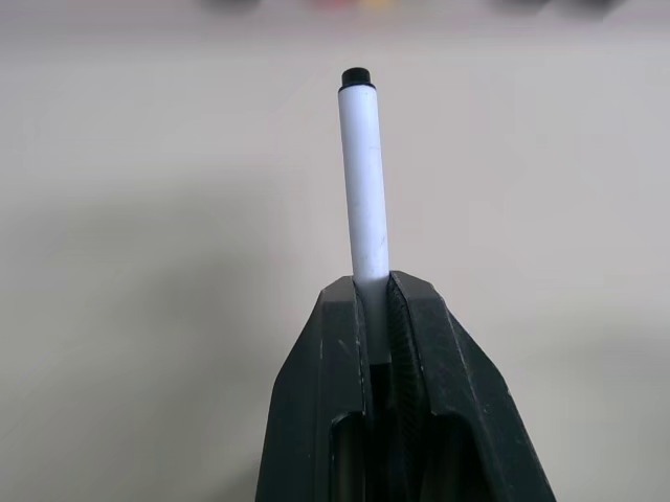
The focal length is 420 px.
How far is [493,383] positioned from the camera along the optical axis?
62 millimetres

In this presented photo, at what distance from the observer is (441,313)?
0.237 feet

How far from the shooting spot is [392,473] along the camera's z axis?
69 millimetres

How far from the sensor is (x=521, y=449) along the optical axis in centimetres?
5.6

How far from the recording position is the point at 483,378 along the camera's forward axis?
2.46 inches

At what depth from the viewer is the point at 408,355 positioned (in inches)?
2.68

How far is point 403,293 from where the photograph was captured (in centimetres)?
7.9

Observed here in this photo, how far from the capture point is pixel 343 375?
0.205 feet

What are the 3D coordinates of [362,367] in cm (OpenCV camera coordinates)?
(0.4, 1.8, 6.5)

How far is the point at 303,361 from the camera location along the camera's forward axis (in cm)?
6.7

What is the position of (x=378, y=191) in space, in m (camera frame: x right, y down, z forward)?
(0.010, -0.013, 0.091)
